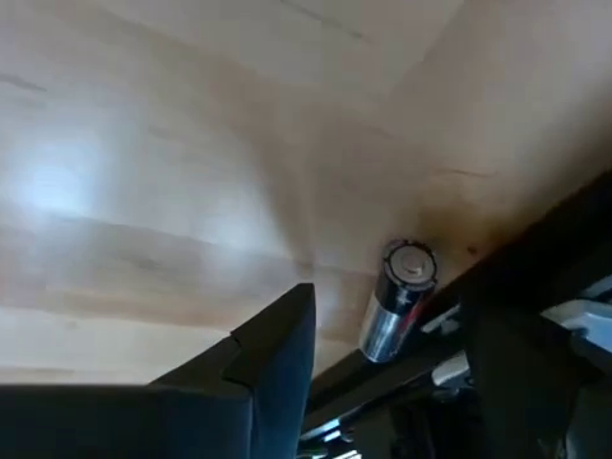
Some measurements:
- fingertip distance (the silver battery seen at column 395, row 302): 0.004 meters.
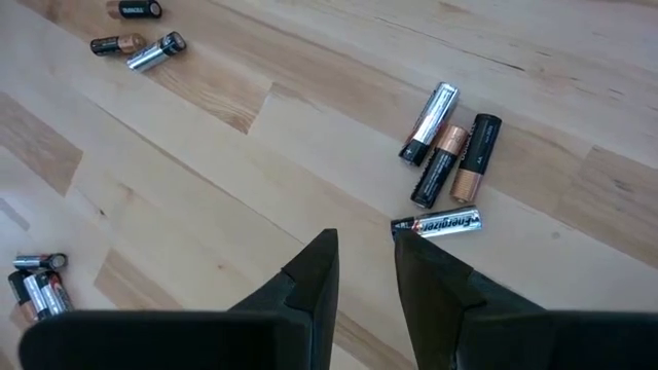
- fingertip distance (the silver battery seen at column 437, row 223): 0.090 meters.
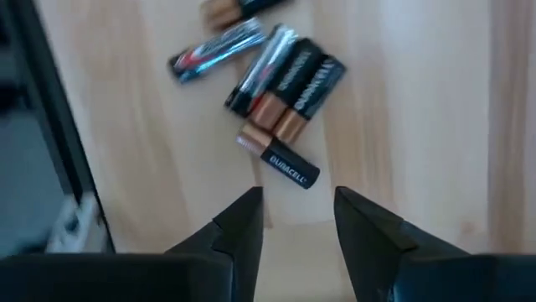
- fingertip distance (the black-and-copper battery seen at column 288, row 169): 0.039 meters.
